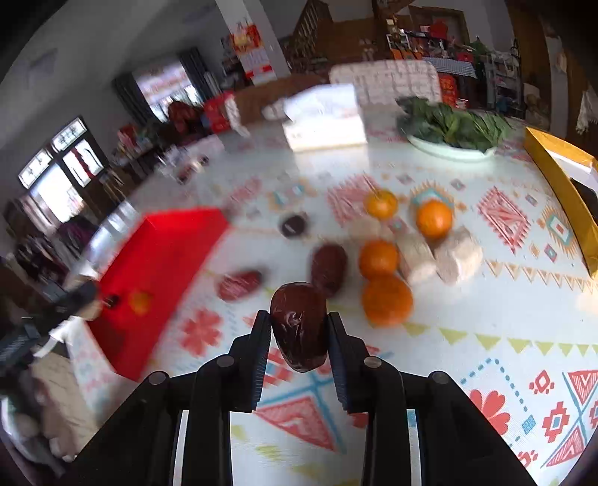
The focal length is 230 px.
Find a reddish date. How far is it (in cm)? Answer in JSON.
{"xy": [239, 286], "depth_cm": 19.7}
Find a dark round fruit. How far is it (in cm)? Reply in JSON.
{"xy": [293, 224], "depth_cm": 23.0}
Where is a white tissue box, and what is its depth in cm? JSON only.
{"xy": [323, 123], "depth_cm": 33.7}
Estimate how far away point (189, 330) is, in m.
0.207
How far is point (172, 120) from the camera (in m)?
2.717
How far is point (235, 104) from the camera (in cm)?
84.6
